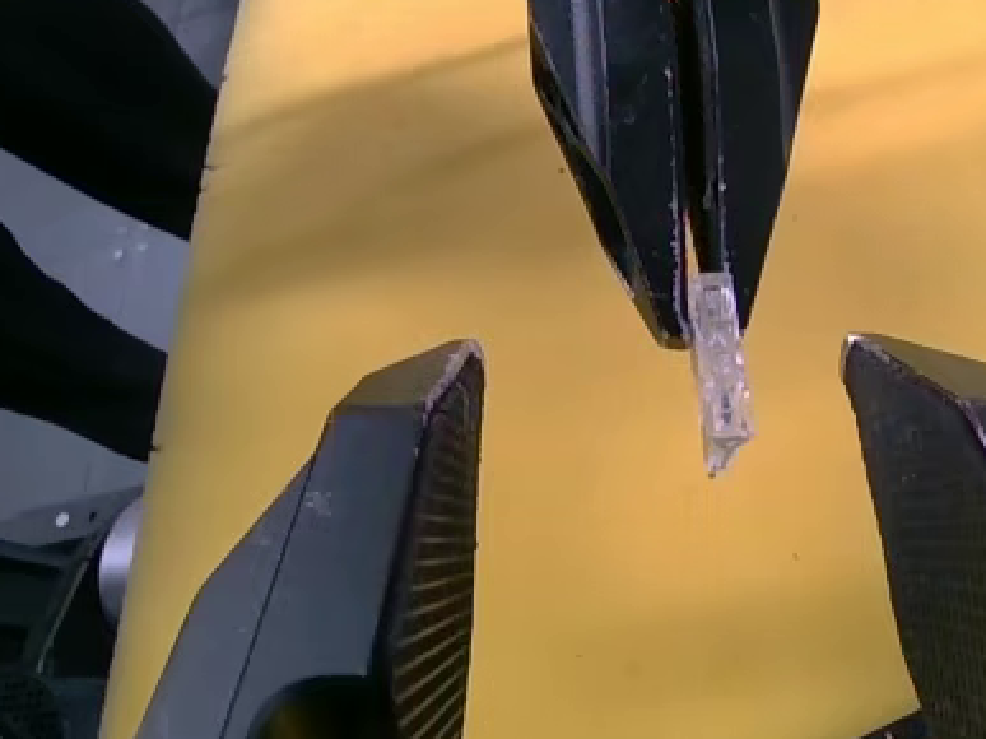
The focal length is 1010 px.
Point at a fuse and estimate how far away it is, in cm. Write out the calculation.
Location: (714, 314)
Edge pixels: (707, 275), (731, 456)
Span in pixels = sqrt((731 - 707)^2 + (456 - 275)^2) = 183 px
Actual span ≈ 1.9 cm
Depth = focal length * actual span / span in pixels = 1010 * 1.9 / 183 = 10.5 cm
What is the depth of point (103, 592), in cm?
48.7
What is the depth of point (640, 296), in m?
0.11
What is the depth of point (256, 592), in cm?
6.4
